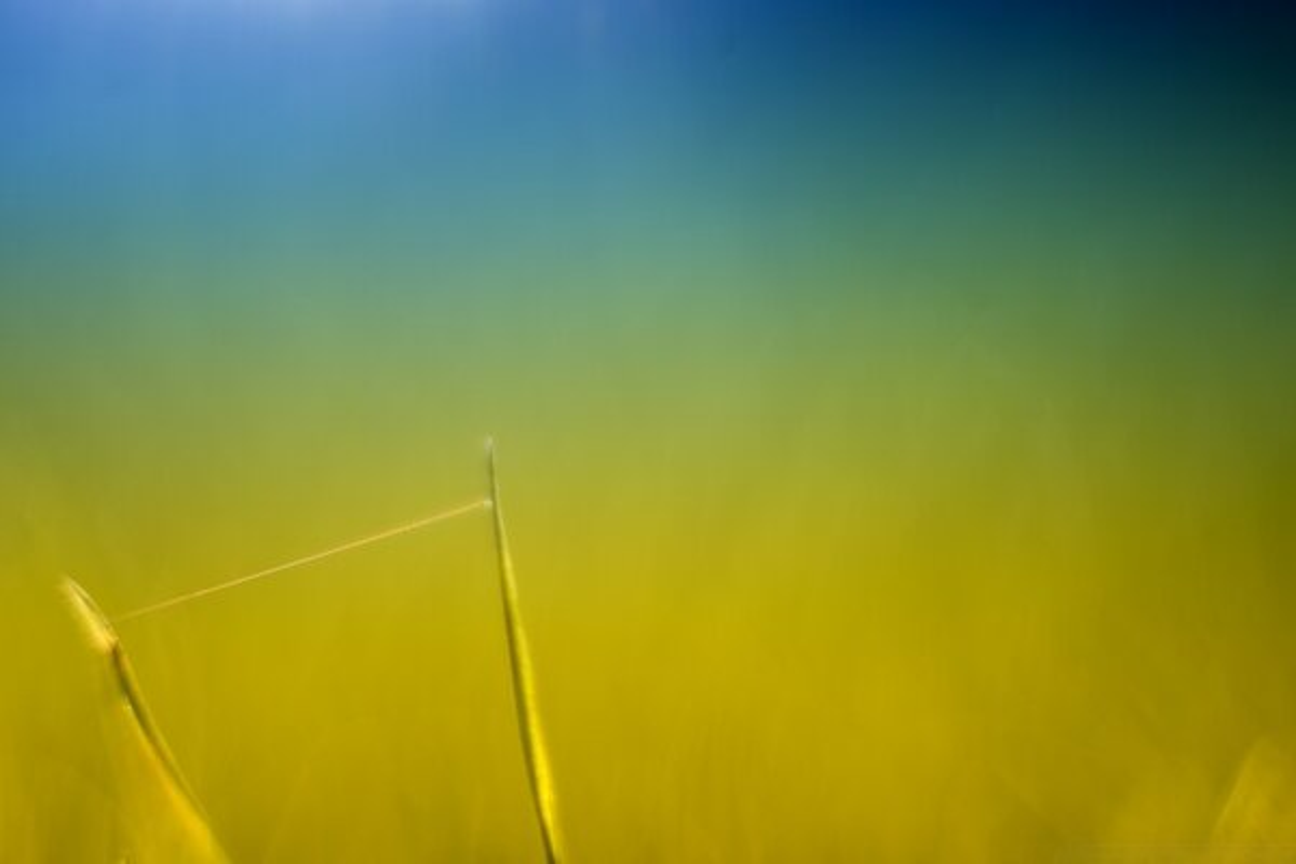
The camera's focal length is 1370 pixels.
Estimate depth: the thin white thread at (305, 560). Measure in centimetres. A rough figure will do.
15 cm
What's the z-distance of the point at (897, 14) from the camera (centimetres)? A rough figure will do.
15 cm
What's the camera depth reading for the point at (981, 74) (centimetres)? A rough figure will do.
15 cm
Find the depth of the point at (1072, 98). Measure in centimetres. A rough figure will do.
15 cm
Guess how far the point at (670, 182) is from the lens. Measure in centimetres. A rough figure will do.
15 cm
